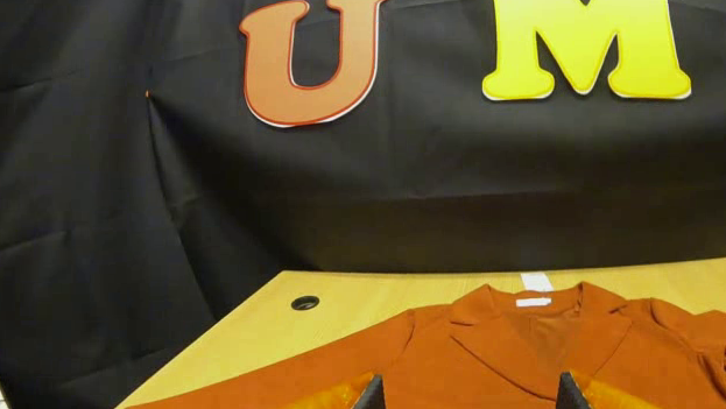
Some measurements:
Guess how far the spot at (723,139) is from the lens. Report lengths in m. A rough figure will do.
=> The depth is 0.39 m.
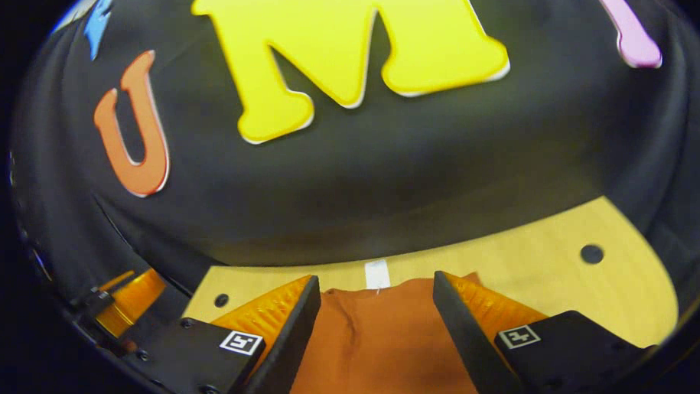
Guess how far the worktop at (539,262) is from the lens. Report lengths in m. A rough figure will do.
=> The depth is 0.39 m.
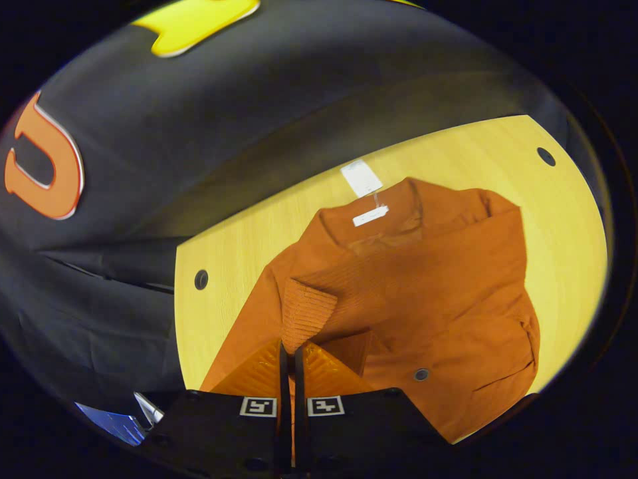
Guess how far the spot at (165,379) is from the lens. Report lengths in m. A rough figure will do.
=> The depth is 0.64 m.
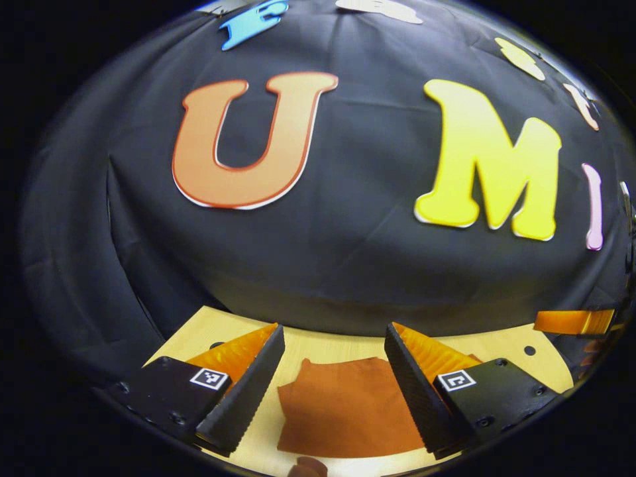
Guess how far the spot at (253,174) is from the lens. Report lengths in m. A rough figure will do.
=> The depth is 0.28 m.
